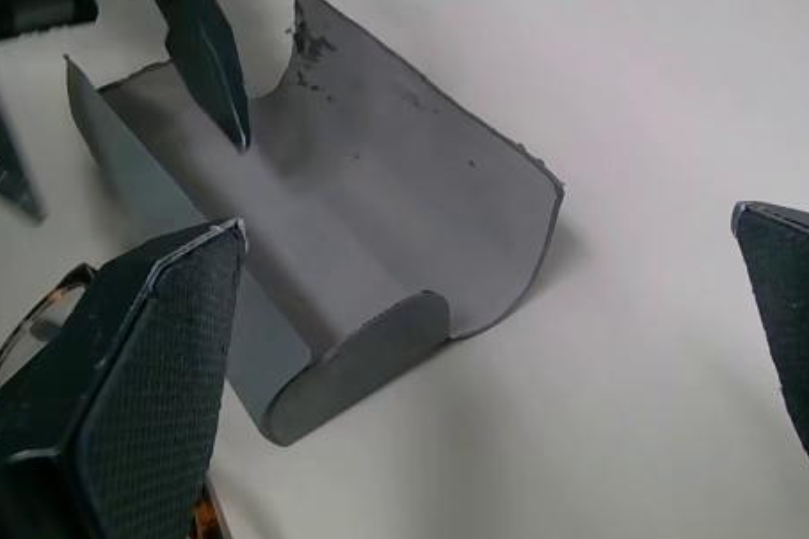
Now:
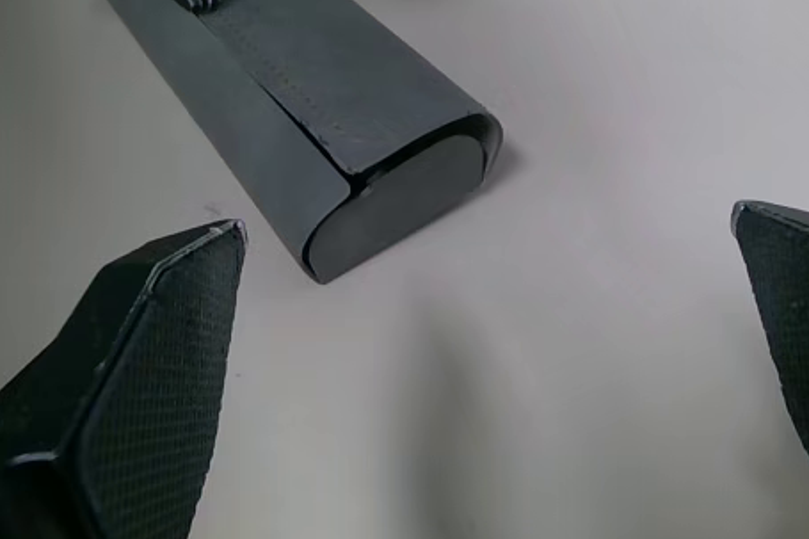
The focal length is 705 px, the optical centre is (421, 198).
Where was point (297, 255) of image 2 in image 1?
[258, 421]
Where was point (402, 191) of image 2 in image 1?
[364, 350]
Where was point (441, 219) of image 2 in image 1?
[405, 371]
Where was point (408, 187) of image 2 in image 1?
[369, 346]
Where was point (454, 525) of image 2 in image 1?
out of view
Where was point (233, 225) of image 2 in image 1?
on the gripper
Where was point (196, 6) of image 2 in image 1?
moved
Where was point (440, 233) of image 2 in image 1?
[404, 387]
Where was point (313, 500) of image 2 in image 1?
out of view
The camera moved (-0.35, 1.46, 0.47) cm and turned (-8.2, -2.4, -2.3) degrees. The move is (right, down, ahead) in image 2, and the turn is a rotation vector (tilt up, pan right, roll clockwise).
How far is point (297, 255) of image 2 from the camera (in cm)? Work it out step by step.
Same point in image 1: (258, 421)
Lens distortion: small
With the camera's turn undone = (258, 421) rotated by (8.2, 2.4, 2.3) degrees = (287, 307)
Parallax in y = 307 - 255 = 52 px
Pixels from centre = 307 - 198 = 109 px
Depth = (focal length * move down - pixels from centre * move ahead) / parallax = (705 * 1.46 - 109 * 0.47) / 52 = (1029.3 - 51.23) / 52 = 978.07 / 52 = 18.8 cm
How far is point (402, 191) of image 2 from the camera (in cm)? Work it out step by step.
Same point in image 1: (364, 350)
Lens distortion: small
With the camera's turn undone = (364, 350) rotated by (8.2, 2.4, 2.3) degrees = (391, 245)
Parallax in y = 245 - 191 = 54 px
Pixels from centre = 245 - 198 = 47 px
Depth = (focal length * move down - pixels from centre * move ahead) / parallax = (705 * 1.46 - 47 * 0.47) / 54 = (1029.3 - 22.09) / 54 = 1007.21 / 54 = 18.7 cm
